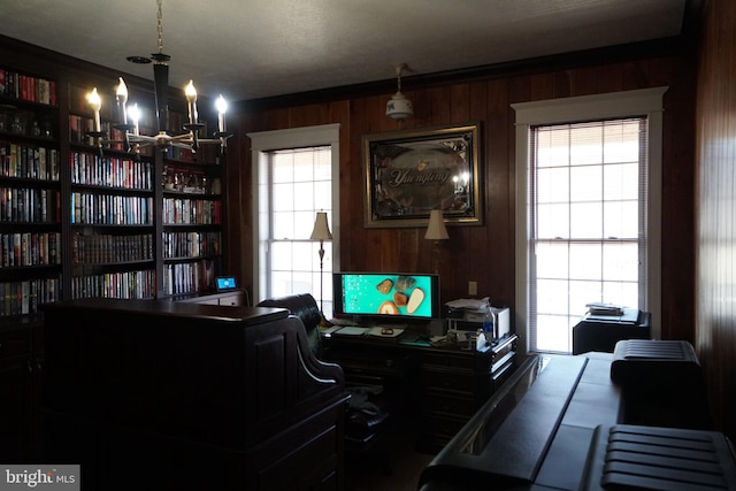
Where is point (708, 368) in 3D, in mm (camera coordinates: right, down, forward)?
(1292, 466, 1921)

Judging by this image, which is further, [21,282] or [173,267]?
[173,267]

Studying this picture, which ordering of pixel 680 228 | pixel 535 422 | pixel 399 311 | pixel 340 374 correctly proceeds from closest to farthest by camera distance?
1. pixel 535 422
2. pixel 340 374
3. pixel 680 228
4. pixel 399 311

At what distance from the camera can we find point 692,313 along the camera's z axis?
10.8ft

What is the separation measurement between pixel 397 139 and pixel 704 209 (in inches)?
90.6

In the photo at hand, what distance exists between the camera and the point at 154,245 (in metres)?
4.38

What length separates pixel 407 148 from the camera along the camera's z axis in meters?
4.14

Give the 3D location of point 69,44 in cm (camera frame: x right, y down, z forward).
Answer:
(-197, -133, 335)

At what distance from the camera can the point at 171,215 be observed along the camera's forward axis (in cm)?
456

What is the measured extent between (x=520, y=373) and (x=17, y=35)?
3.58m

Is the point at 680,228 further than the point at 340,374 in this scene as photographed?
Yes

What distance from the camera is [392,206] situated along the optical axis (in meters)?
4.21

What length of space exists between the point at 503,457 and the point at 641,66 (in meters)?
3.37

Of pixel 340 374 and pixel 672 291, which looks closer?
pixel 340 374

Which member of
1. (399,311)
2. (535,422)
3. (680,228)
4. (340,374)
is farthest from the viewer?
(399,311)

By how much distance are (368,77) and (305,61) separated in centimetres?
60

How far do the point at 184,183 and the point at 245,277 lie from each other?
1.06 m

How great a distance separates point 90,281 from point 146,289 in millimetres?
516

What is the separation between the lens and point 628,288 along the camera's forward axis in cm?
352

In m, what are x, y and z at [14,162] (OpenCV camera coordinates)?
(-2.37, -0.56, 3.40)

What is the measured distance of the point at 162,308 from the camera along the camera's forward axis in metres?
1.81

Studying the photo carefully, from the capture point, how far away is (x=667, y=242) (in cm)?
335

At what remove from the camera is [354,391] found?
3.39 m
